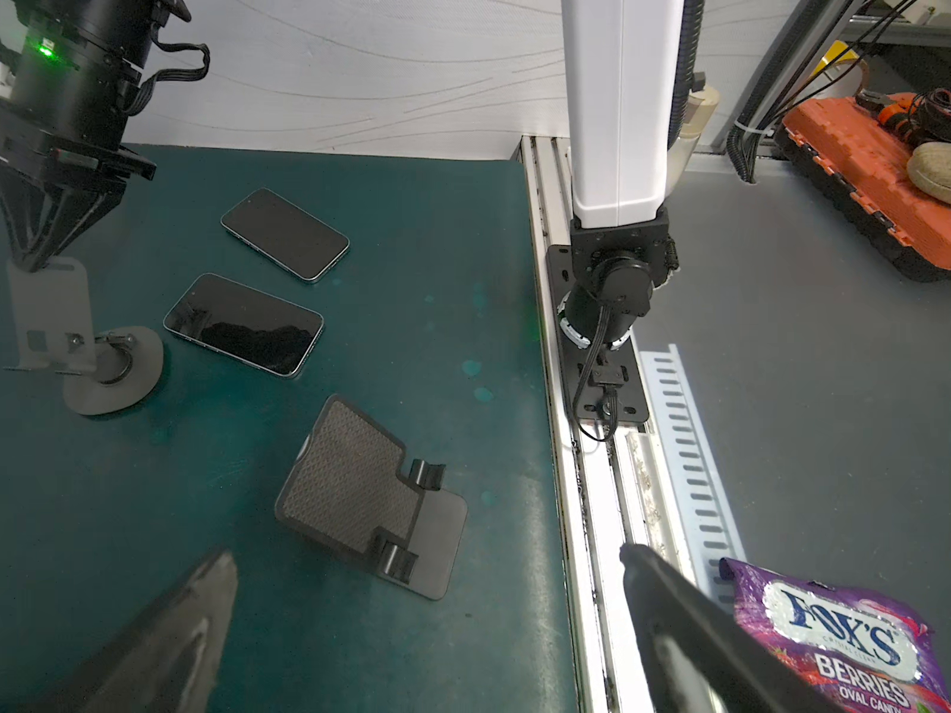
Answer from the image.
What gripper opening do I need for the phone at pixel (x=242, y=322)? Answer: 2.8 inches
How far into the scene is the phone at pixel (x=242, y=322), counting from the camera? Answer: 15.5 inches
